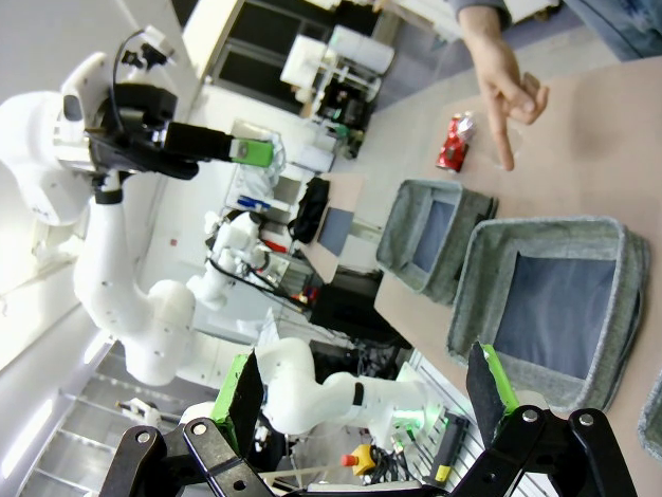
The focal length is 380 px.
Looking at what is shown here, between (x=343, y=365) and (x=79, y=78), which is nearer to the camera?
(x=79, y=78)

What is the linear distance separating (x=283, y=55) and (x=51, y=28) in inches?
159.09

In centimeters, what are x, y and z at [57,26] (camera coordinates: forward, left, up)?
(162.0, 165.6, 134.8)

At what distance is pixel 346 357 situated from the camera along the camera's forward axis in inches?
115.46

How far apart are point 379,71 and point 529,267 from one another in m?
5.011

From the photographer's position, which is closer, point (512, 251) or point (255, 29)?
point (512, 251)

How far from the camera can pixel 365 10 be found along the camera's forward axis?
4969mm

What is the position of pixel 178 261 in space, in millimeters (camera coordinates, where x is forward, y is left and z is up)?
(5943, 2485, -207)

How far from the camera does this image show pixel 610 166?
42.7 cm

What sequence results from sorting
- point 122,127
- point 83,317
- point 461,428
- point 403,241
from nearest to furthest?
point 122,127
point 461,428
point 403,241
point 83,317

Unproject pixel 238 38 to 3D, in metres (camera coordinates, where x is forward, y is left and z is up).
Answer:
(4.995, 1.368, 3.093)

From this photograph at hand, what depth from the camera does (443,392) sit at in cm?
84.7

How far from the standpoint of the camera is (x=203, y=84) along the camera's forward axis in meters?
5.192

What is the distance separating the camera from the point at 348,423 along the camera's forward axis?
2.927 ft

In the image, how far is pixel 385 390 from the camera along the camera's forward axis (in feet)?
2.925

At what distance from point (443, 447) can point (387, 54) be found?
509.0 centimetres

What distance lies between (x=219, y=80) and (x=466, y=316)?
5.629 m

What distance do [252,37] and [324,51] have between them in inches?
48.17

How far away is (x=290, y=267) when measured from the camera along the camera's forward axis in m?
2.423

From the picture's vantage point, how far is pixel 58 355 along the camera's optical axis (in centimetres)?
292.3

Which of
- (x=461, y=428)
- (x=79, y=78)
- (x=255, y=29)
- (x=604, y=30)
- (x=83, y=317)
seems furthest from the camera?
(x=255, y=29)

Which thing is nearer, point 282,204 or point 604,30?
point 604,30

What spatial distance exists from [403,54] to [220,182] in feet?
10.839
